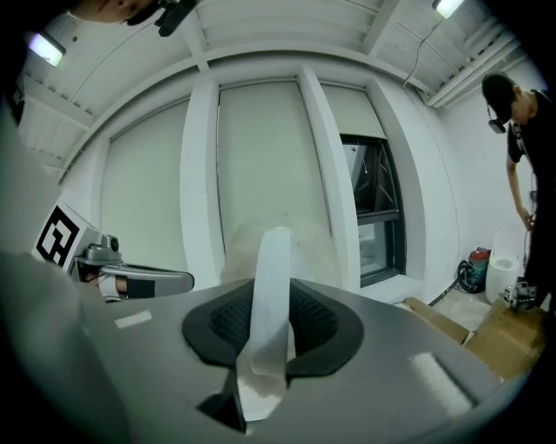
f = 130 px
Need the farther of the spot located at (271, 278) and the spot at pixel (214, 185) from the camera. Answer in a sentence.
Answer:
The spot at pixel (214, 185), it's more distant.
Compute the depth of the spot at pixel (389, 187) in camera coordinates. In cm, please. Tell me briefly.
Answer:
112.1 centimetres, roughly.
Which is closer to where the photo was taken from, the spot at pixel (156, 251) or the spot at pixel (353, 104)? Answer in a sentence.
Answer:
It looks like the spot at pixel (156, 251) is nearer.
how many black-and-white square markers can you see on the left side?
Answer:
there's one square marker showing on the left.
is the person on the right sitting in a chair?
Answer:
no, they're standing
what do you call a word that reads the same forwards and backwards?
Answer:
a palindrome
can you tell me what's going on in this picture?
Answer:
it's a fisheye view of a white room with tall covered windows, a pale upright object in front of the camera, a gripper-like device on the left and a person in dark clothes on the right looking down.
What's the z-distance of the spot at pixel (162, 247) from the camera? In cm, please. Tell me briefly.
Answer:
Approximately 88.7 centimetres.
